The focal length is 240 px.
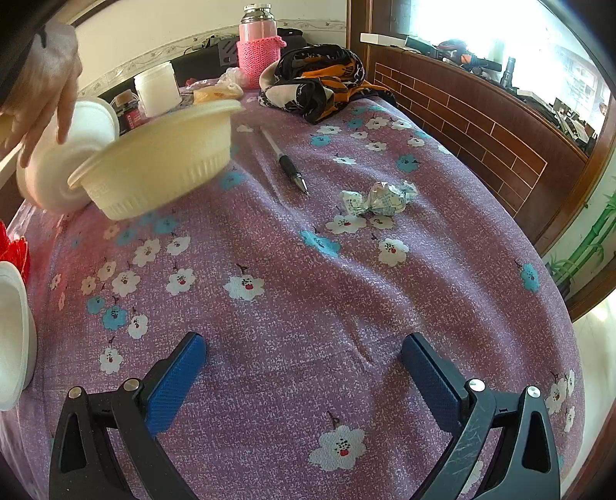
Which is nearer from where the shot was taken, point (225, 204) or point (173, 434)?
point (173, 434)

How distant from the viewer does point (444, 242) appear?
139 mm

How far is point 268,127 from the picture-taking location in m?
0.23

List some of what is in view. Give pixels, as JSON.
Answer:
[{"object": "cream bowl", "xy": [161, 157]}]

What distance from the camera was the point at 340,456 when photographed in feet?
0.26

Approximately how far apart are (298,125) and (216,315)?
0.22m

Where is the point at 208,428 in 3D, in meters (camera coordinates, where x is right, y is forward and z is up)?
(-0.046, 0.087, -0.079)

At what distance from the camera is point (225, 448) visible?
0.268 feet

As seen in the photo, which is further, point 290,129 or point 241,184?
point 290,129

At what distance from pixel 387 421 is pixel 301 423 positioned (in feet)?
0.13

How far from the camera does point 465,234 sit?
0.461 ft

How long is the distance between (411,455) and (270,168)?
0.22m

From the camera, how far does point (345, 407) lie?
0.09m

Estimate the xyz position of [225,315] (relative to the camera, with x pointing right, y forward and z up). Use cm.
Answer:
(-4.2, 12.1, -2.7)

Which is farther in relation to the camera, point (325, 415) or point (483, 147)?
point (483, 147)

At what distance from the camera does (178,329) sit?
4.56 inches

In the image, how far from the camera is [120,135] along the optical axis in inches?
10.68
